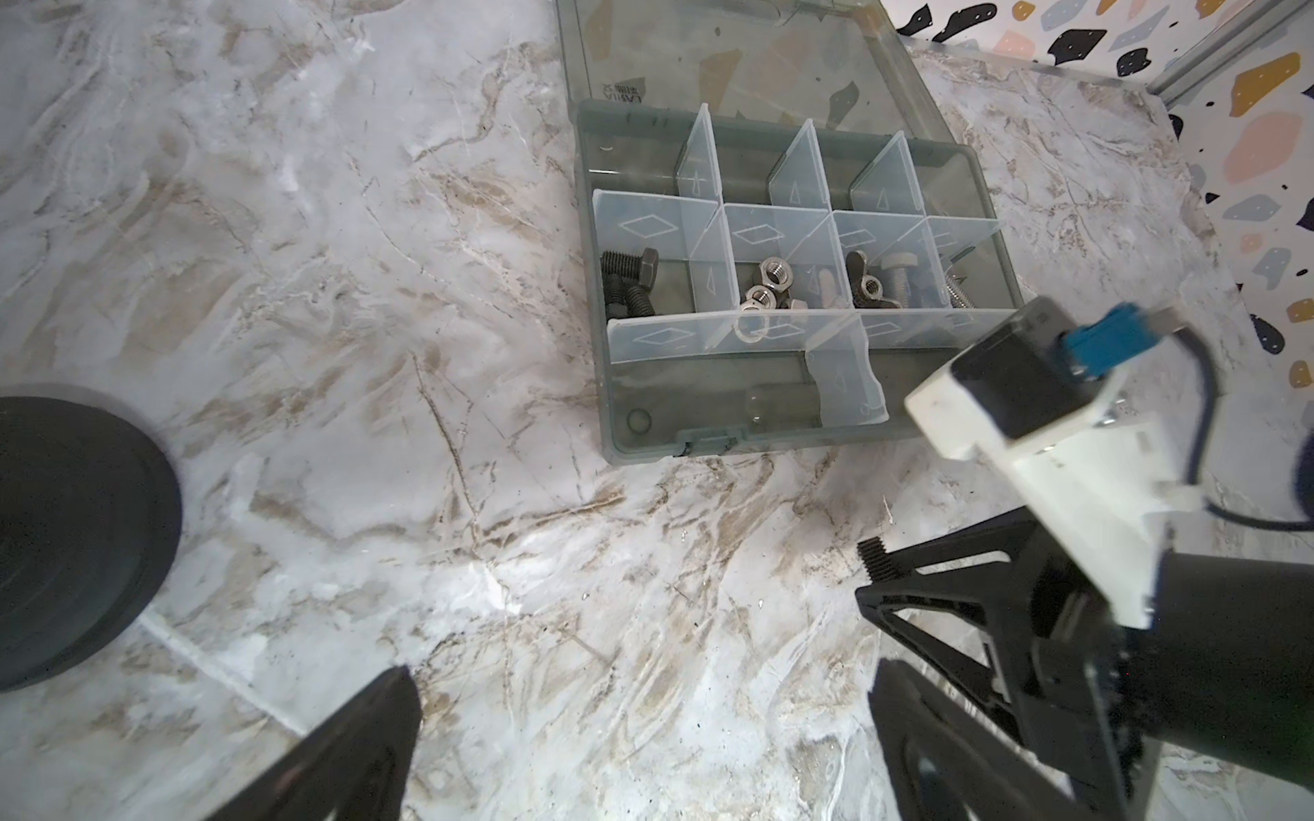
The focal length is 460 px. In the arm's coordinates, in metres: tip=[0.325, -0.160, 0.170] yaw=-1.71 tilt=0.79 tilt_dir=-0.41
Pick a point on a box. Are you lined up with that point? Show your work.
Box: pixel (712, 434)
Going straight down, the gripper lands at: (570, 617)
Error right in the picture ≈ 0.062 m
Error up in the picture ≈ 0.084 m
Picture right, in the arm's axes = (cos(yaw), sin(yaw)) = (cos(-1.71), sin(-1.71)) = (-0.139, -0.990)
Picture up, in the arm's axes = (-sin(yaw), cos(yaw)) = (0.990, -0.139)
Move = error right * picture right + error up * picture up = 0.062 * (-0.139, -0.990) + 0.084 * (0.990, -0.139) = (0.075, -0.073) m
Goal = tip + move = (0.325, -0.160) + (0.075, -0.073) = (0.400, -0.233) m
Length of the move = sqrt(0.075^2 + (-0.073)^2) = 0.105 m
Lined up (within 0.02 m)? 0.105 >= 0.02, so no
